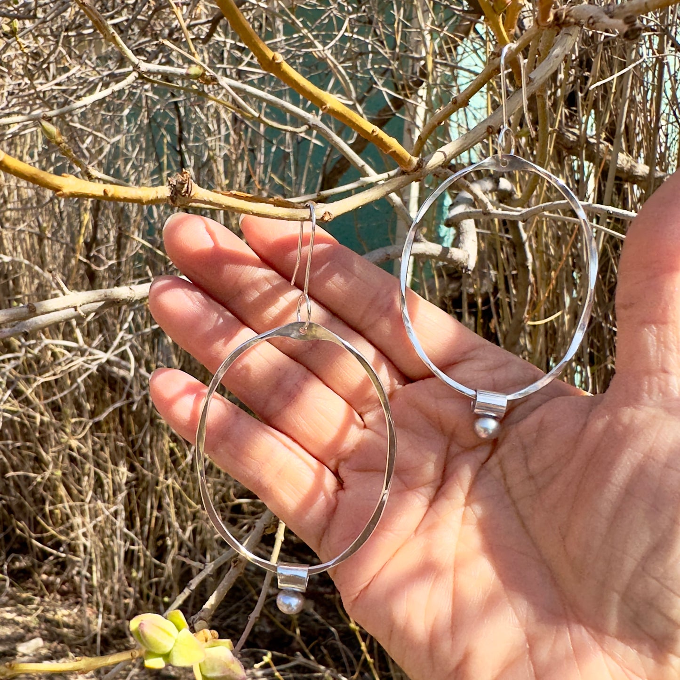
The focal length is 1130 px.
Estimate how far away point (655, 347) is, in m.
0.23
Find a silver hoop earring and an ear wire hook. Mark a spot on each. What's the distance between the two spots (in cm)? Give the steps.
Silver hoop earring: at (294, 332), depth ≈ 24.7 cm
Ear wire hook: at (307, 270), depth ≈ 24.8 cm
Gap across the image ≈ 1.4 cm
Depth gap = 24.8 - 24.7 = 0.1 cm
Distance = √(gap across the image² + depth gap²) = √(1.4² + 0.1²) = 1.4 cm
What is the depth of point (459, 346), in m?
0.26
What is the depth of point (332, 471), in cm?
25.4
